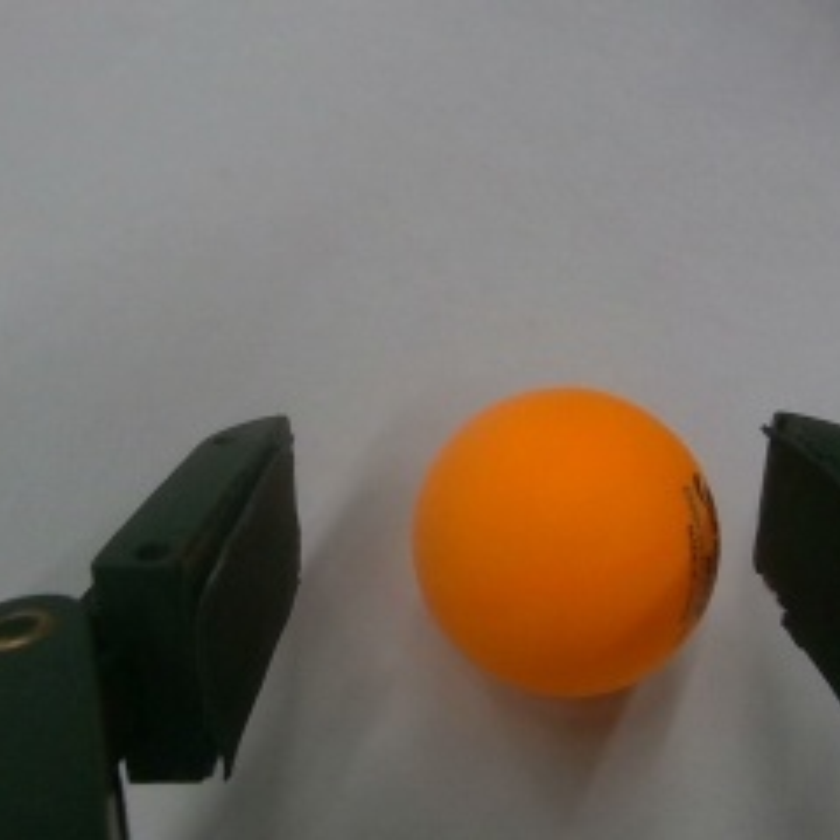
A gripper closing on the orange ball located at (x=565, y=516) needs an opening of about 3.8cm.
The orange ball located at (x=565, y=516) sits 8.9cm from the camera.
